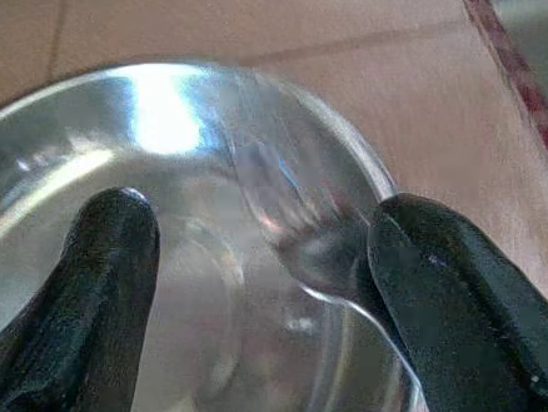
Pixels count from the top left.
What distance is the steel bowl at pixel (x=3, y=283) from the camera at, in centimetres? Looks like 17.6 centimetres.
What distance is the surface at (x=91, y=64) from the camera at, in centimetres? Looks like 23.3 centimetres.
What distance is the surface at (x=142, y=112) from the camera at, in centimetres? Looks like 18.3 centimetres.
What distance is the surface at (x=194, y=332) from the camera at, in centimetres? Looks like 15.8 centimetres.
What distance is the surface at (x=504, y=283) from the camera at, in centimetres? Looks like 7.1 centimetres.
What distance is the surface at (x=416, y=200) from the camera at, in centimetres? Looks like 9.5 centimetres.
